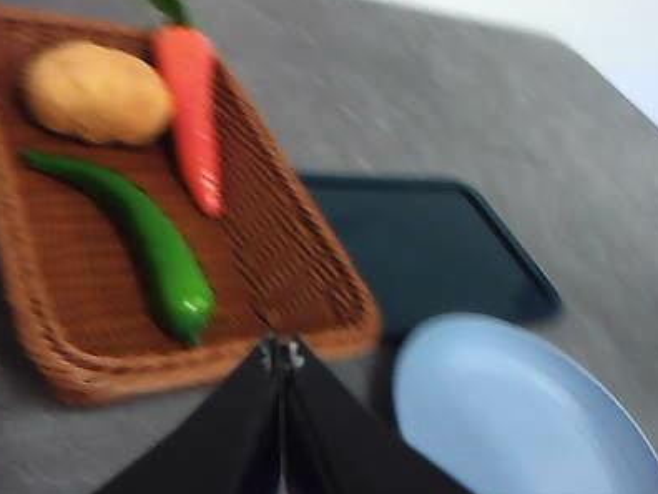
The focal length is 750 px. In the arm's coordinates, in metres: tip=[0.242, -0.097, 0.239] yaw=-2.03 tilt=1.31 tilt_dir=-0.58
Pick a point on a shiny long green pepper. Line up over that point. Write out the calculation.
Shiny long green pepper: at (165, 256)
Spot straight below the gripper: below the image
Offset right in the image ≈ 0.007 m
Offset up in the image ≈ 0.223 m
Image right, in the arm's axes = (cos(yaw), sin(yaw)) = (cos(-2.03), sin(-2.03)) = (-0.443, -0.896)
Image up, in the arm's axes = (-sin(yaw), cos(yaw)) = (0.896, -0.443)
Move = offset right × image right + offset up × image up = 0.007 × (-0.443, -0.896) + 0.223 × (0.896, -0.443) = (0.197, -0.105) m
Target = tip + move = (0.242, -0.097) + (0.197, -0.105) = (0.439, -0.202) m
Distance to move = √(0.197² + (-0.105)²) = 0.223 m
Lined up before the move (within 0.02 m)? 0.223 ≥ 0.02, so no
